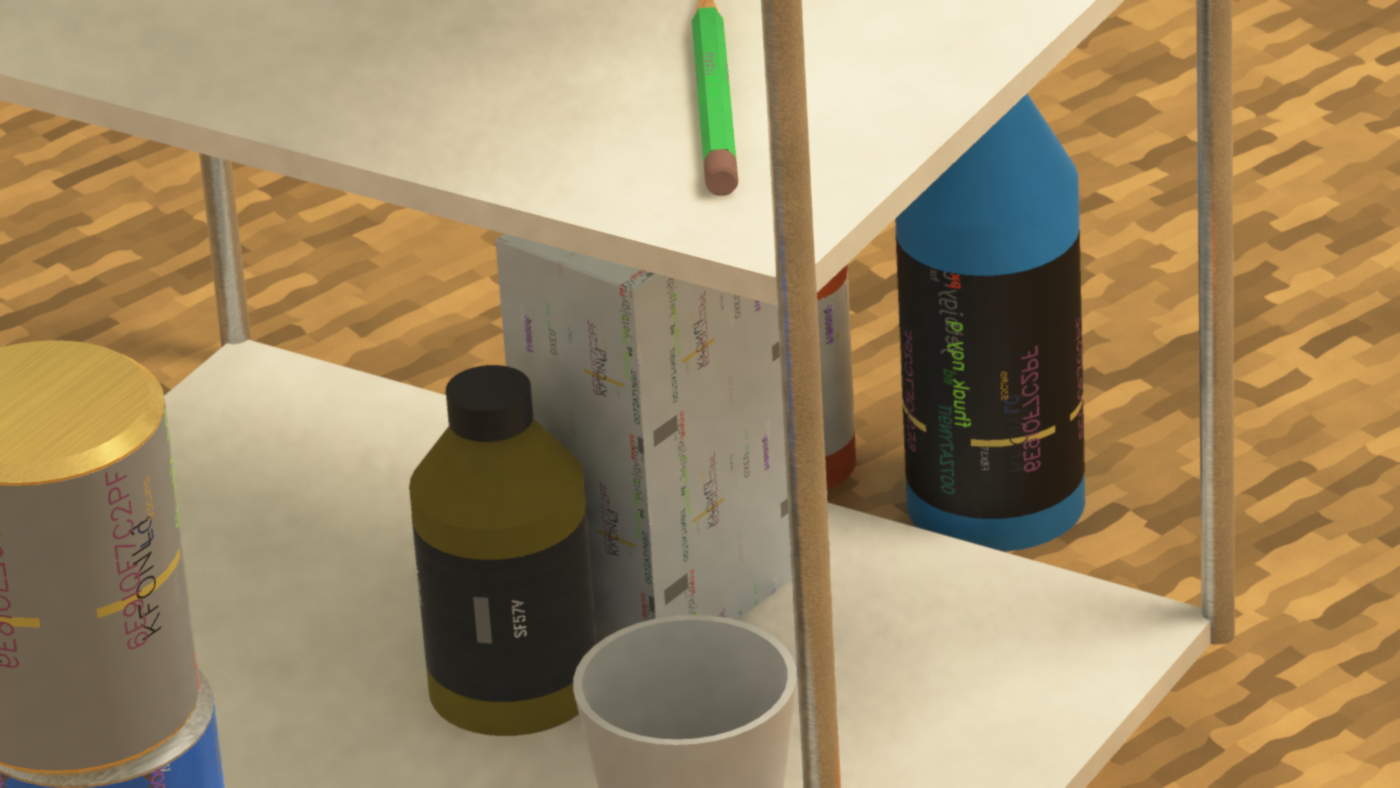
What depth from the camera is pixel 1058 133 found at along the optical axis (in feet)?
7.96

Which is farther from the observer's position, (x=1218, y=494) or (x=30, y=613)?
(x=1218, y=494)

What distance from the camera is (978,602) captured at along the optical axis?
212.0 cm

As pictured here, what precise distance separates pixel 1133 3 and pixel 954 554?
17.59 inches

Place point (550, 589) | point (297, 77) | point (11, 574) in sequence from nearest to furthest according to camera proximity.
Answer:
point (11, 574) < point (297, 77) < point (550, 589)

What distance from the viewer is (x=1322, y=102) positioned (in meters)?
2.44

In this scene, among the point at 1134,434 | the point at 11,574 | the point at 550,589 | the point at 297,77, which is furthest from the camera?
the point at 1134,434

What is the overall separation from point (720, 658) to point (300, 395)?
0.34 metres

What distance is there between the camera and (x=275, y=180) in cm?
242.9

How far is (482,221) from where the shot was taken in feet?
5.92

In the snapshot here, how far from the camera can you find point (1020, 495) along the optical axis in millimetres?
2153

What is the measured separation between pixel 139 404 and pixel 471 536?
1.208 feet

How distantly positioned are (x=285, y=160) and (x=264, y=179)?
1.959 feet

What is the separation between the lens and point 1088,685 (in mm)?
2072

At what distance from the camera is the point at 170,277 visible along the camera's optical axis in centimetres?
236.6

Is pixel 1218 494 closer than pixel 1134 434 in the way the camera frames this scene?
Yes

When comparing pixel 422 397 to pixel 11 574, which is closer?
pixel 11 574

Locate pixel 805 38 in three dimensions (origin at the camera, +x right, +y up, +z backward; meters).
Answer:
(0.034, 0.115, -1.875)

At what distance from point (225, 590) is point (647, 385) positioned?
0.22m

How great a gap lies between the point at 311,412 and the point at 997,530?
0.28m

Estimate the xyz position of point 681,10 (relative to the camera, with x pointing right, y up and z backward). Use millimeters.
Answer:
(-6, 126, -1896)

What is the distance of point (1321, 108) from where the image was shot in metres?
2.43

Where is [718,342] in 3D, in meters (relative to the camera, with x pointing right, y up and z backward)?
(0.007, 0.018, -2.052)
